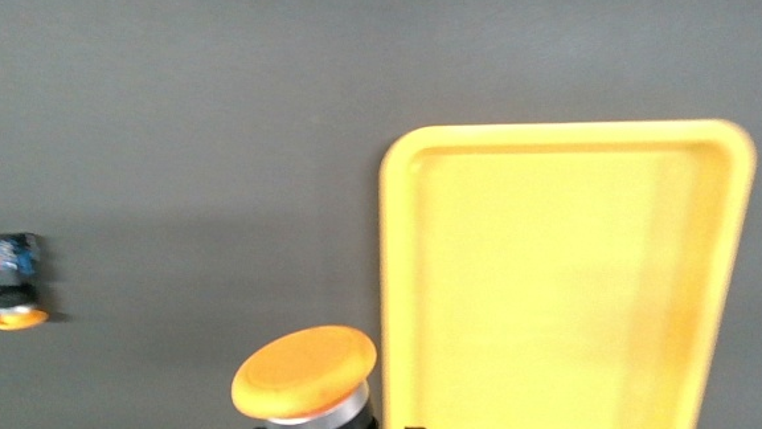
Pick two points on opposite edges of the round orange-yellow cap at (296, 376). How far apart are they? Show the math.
Actual size ~ 4.1 cm
Opposite edges: (231, 399), (376, 350)
Size in the image = sqrt((376 - 231)**2 + (399 - 350)**2) = 153 px
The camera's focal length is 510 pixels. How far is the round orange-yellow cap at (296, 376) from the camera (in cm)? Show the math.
Distance from the camera = focal length * actual size / size in the image = 510 * 4.1 / 153 = 13.7 cm
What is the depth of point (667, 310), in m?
0.43
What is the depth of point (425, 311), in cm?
43.9
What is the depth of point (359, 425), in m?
0.14
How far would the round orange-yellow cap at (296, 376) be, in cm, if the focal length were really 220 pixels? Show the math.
Distance from the camera = focal length * actual size / size in the image = 220 * 4.1 / 153 = 5.9 cm
